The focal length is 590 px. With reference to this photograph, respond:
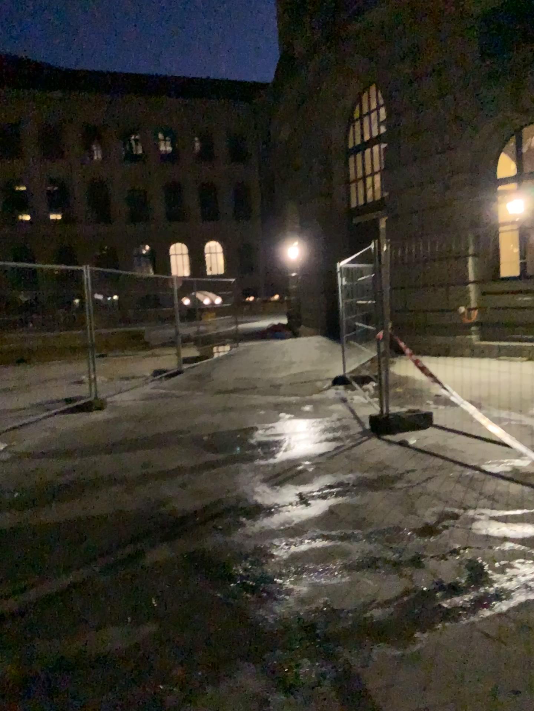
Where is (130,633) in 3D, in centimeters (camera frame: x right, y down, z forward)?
(-58, 122, 253)

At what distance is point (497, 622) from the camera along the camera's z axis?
2.51m

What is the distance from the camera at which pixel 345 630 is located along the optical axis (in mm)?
2498

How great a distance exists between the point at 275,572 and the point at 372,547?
59 centimetres

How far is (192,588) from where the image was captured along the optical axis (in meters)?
2.91

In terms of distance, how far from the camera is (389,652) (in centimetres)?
233

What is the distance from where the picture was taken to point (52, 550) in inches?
135

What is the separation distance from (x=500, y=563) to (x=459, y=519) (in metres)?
0.58

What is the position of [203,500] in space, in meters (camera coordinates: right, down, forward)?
(-0.44, 1.07, 4.18)

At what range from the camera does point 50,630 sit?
2.57 meters

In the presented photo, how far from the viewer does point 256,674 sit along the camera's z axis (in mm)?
2242

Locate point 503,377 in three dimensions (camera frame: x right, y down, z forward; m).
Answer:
(1.92, 0.24, 4.79)

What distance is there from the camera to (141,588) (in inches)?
115

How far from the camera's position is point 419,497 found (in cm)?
400

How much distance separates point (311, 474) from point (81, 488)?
176cm
